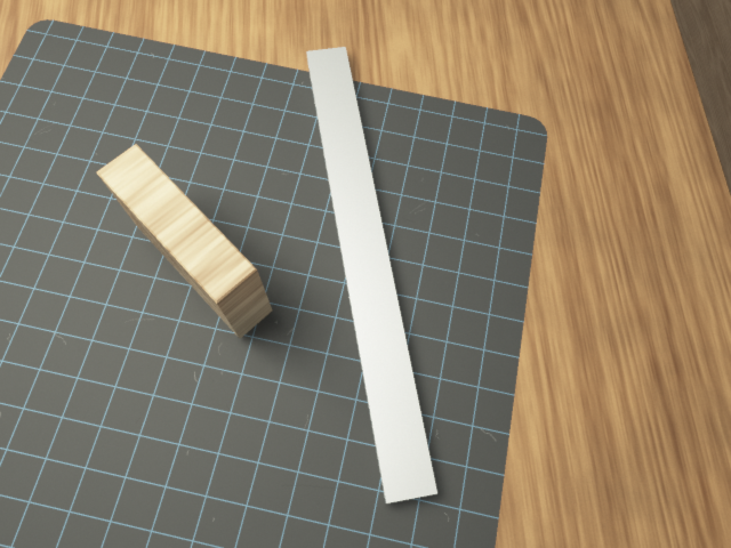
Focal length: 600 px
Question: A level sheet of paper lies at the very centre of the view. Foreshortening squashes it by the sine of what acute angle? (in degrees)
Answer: 69°

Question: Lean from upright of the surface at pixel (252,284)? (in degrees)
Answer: 0°

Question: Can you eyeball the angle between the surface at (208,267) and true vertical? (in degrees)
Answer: 90°

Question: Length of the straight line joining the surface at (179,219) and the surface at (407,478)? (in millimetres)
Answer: 169 mm

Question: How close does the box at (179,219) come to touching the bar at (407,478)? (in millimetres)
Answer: 44 mm

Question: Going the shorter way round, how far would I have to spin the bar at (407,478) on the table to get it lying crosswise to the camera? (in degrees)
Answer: 80°

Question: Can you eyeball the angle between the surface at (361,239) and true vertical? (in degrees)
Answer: 90°

